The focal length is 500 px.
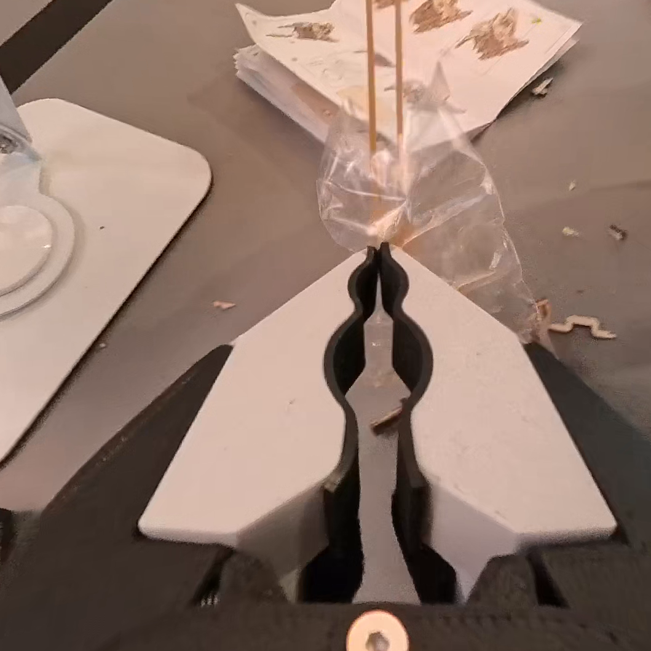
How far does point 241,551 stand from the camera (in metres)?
0.07

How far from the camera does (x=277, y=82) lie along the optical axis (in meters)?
0.33

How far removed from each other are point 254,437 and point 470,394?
3.6cm

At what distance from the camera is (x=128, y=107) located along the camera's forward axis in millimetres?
359

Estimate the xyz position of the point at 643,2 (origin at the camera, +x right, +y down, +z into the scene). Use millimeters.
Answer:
(236, -239, 328)

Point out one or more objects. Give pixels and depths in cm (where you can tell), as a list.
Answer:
- thin tan elastic band (370, 44)
- folded instruction leaflet (430, 44): 33.0 cm
- clear plastic bag (430, 210)

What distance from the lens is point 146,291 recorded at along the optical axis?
0.30 metres

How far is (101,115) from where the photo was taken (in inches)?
13.94

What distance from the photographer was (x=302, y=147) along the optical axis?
32.2cm

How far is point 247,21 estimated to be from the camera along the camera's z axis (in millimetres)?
319

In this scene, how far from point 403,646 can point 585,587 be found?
0.075 feet

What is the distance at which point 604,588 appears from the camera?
0.182ft

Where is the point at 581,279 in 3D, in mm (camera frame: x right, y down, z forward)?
(142, -26, 256)
